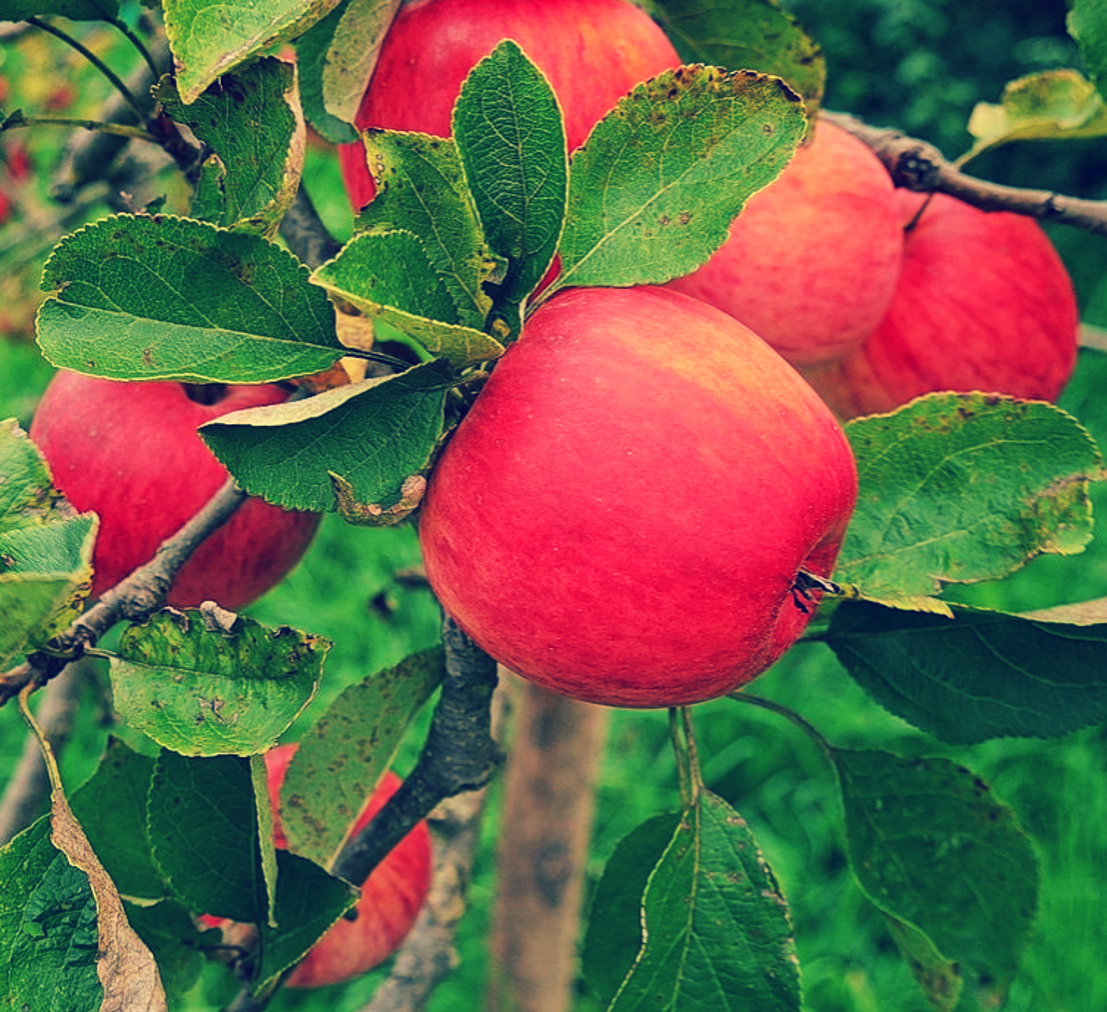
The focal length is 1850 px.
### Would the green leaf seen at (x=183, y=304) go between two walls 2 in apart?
yes

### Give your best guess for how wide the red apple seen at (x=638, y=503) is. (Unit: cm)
7.4 cm

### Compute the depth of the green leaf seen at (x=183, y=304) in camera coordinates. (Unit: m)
Somewhere near 0.328 m.

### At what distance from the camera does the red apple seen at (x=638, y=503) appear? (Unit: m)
Roughly 0.324 m from the viewpoint.

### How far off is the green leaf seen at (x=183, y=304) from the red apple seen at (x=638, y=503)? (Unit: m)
I get 0.088 m.

